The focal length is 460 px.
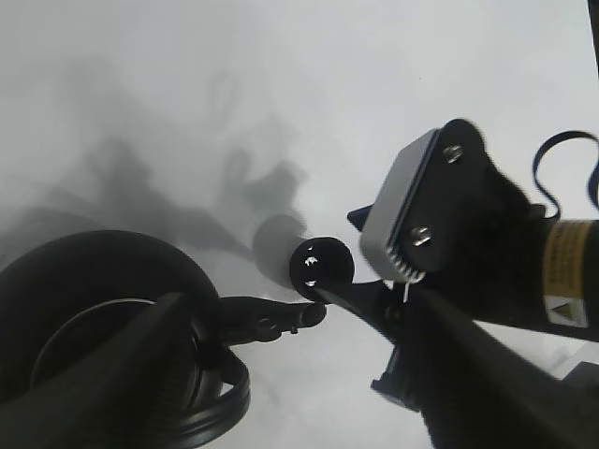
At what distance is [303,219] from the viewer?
0.379 m

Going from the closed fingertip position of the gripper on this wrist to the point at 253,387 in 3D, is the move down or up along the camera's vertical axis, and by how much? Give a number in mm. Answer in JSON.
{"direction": "down", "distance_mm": 106}

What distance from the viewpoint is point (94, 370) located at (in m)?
0.080

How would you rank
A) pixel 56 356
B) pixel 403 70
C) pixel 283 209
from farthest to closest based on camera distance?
1. pixel 403 70
2. pixel 283 209
3. pixel 56 356

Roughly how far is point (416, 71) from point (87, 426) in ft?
1.466

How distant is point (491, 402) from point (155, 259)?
0.202 meters

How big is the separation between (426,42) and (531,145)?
0.191m

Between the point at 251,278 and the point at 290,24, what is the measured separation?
0.686 ft

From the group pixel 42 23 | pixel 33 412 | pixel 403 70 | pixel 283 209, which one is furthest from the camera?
pixel 403 70

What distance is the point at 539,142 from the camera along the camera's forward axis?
0.556 metres

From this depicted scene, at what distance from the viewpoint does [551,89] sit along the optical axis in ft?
1.884

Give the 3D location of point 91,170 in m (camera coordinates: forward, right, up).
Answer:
(0.298, -0.132, 0.021)

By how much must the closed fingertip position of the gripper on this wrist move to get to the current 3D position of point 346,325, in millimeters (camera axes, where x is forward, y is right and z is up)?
(275, 42, -72)

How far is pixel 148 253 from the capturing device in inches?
9.74

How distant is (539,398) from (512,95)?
1.735ft

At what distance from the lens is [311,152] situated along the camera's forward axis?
1.268 ft

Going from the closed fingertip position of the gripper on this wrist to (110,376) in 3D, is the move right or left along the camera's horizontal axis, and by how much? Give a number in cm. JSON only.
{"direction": "left", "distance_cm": 3.1}

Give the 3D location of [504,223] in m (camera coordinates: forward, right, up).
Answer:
(0.199, 0.088, -0.008)

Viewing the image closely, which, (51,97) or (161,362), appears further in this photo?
(51,97)

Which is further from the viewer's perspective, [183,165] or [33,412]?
[183,165]

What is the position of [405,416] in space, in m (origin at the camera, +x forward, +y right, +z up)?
(0.425, 0.099, -0.194)

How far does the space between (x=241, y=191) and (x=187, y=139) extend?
55 millimetres

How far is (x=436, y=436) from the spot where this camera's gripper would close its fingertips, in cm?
4.1

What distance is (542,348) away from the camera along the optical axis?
53.8 centimetres

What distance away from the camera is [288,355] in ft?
1.198

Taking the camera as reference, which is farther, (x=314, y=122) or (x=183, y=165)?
(x=314, y=122)

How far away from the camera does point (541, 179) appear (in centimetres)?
55.5
